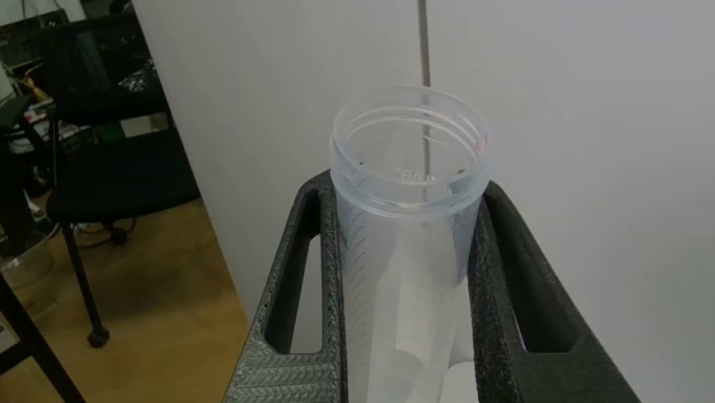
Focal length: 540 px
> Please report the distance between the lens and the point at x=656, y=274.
14.3 inches.
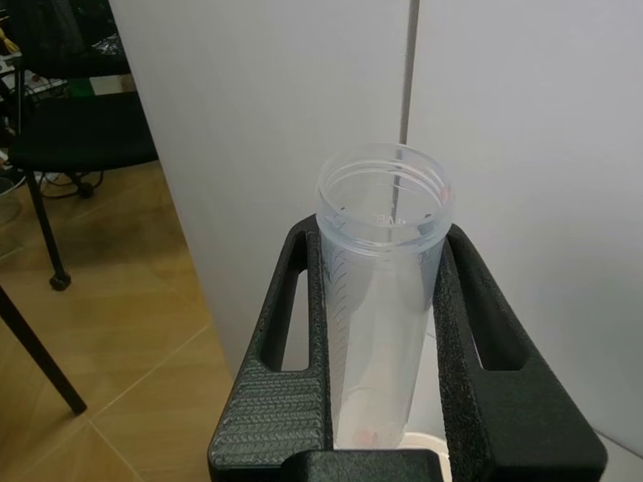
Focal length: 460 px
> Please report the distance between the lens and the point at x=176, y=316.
58.7 inches.
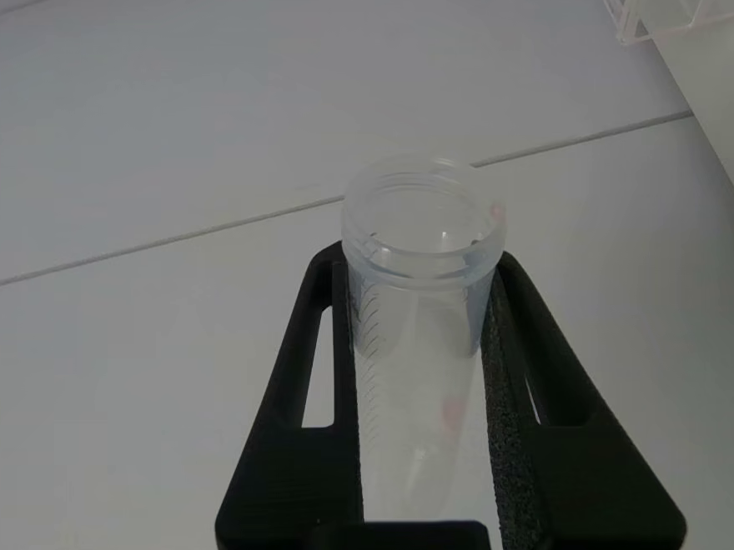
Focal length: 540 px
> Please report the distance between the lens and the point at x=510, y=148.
16.4 inches.
